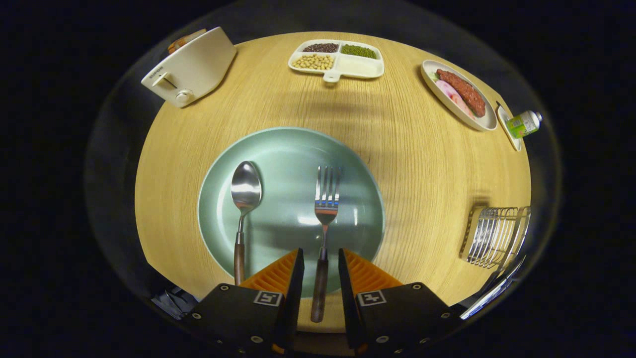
what's the real distance the wooden table at (412, 164) to the plate at (278, 149)
Tell me briefly. -> About 16.6 centimetres.
Which is farther out, the wooden table at (412, 164) or the point at (243, 248)? Tell me briefly. -> I think the wooden table at (412, 164).
What's the length of the vector from the point at (358, 299) to the point at (443, 257)? Tell me briefly. -> Roughly 19.6 centimetres in a straight line.
Depth to the plate at (278, 149), please. Tell me briefly. -> 18.0 centimetres or so.
Is the point at (220, 177) more than 8.9 centimetres from where the picture was taken? -> yes
